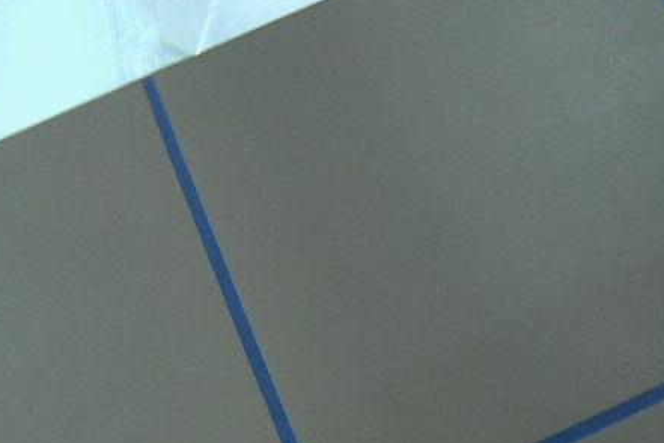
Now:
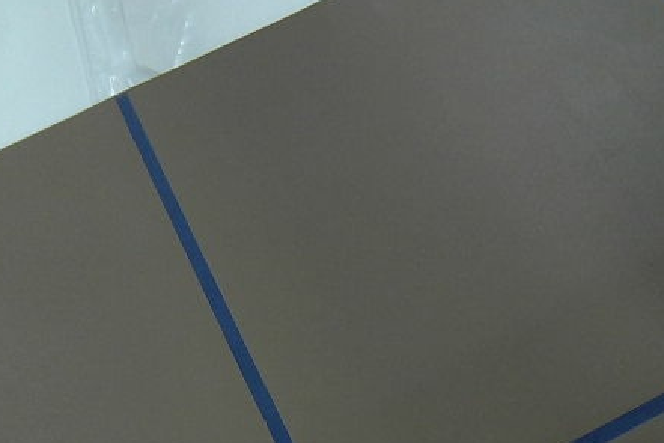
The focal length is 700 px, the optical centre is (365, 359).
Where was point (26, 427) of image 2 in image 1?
[49, 398]
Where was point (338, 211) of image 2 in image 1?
[342, 209]
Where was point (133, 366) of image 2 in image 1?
[147, 347]
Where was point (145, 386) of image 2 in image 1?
[158, 366]
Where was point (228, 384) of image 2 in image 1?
[233, 369]
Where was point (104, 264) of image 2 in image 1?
[123, 249]
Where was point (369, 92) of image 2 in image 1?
[378, 92]
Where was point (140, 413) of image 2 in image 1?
[153, 391]
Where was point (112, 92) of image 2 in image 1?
[138, 72]
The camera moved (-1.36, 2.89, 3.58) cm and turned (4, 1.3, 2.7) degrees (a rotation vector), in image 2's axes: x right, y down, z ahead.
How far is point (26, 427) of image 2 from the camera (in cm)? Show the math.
Match in image 1: (49, 398)
Lens distortion: small
With the camera's turn undone = (49, 398) rotated by (-4, -1.3, -2.7) degrees = (31, 463)
Shift in y = 463 - 427 = 36 px
Pixels from centre = 463 - 359 = 104 px
Depth = (focal length * move down - pixels from centre * move ahead) / shift = (700 * 2.89 - 104 * 3.58) / 36 = (2023 - 372.32) / 36 = 1650.68 / 36 = 45.9 cm
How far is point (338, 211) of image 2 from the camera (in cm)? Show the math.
Match in image 1: (342, 209)
Lens distortion: small
With the camera's turn undone = (342, 209) rotated by (-4, -1.3, -2.7) degrees = (321, 261)
Shift in y = 261 - 211 = 50 px
Pixels from centre = 261 - 359 = -98 px
Depth = (focal length * move down - pixels from centre * move ahead) / shift = (700 * 2.89 - (-98) * 3.58) / 50 = (2023 - (-350.84)) / 50 = 2373.84 / 50 = 47.5 cm
